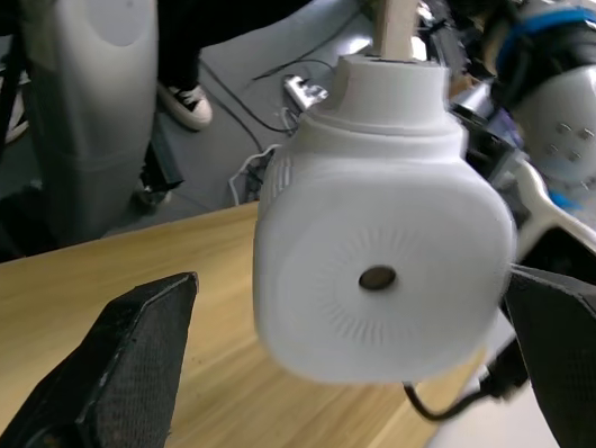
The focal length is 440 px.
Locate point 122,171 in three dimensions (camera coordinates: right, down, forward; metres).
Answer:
(-0.156, -0.046, 0.397)

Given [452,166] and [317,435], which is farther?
[317,435]

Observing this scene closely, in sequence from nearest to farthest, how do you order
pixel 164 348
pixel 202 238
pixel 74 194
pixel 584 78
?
pixel 164 348
pixel 584 78
pixel 202 238
pixel 74 194

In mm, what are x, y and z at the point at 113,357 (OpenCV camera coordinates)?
(-27, 20, 64)

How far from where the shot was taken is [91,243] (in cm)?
24.2

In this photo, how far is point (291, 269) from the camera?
3.59 inches

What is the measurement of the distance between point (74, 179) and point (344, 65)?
0.362 metres

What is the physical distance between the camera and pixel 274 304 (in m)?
0.095

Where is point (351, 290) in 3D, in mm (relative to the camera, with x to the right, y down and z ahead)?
(12, 15, 96)

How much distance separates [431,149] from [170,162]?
818 mm

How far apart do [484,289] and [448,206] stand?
1.9 cm

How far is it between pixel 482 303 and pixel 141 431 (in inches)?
2.72

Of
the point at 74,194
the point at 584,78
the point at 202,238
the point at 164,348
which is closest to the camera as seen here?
the point at 164,348

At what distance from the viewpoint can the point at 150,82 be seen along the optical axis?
1.133 ft

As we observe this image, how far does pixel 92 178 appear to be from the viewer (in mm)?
387

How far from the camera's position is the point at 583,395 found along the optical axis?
69 mm

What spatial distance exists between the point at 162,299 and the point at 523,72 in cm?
22.0

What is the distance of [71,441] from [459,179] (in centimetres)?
7.8

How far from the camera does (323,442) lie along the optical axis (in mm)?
330

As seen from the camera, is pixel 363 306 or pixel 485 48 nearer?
pixel 363 306

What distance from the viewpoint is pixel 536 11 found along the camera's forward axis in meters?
0.221

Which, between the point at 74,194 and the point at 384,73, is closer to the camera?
the point at 384,73

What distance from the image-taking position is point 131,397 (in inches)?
2.65
